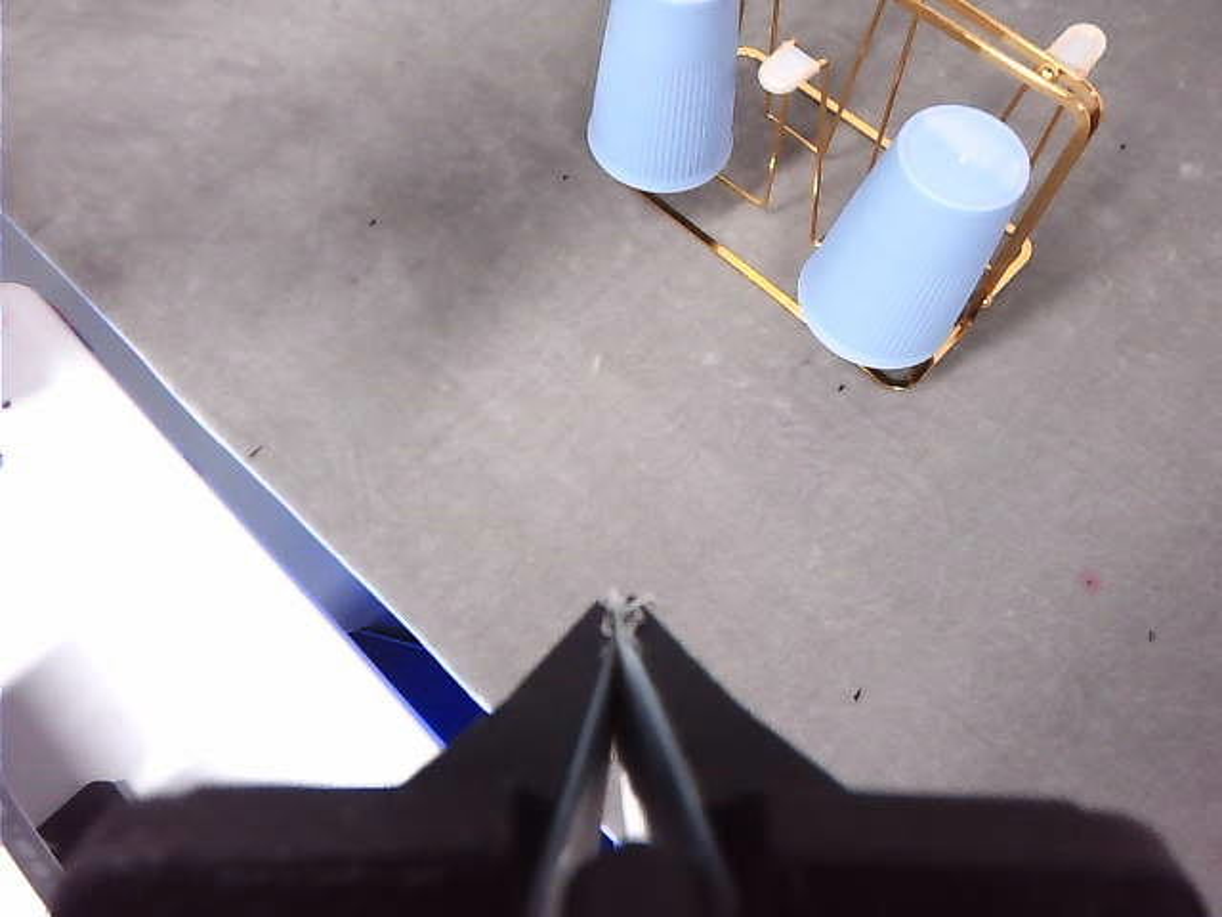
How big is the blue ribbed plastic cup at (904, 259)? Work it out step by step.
True size ~ 12.4 cm
Endpoints: (839, 353), (999, 122)
Size in pixels = sqrt((999 - 839)**2 + (353 - 122)**2) = 281 px
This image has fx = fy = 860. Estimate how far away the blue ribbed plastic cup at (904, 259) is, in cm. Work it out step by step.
Depth = focal length * true size / size in pixels = 860 * 12.4 / 281 = 38.0 cm
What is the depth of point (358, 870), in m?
0.052
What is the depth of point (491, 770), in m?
0.081
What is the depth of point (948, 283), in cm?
37.9
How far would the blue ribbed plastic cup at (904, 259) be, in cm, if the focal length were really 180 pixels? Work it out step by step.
Depth = focal length * true size / size in pixels = 180 * 12.4 / 281 = 7.9 cm
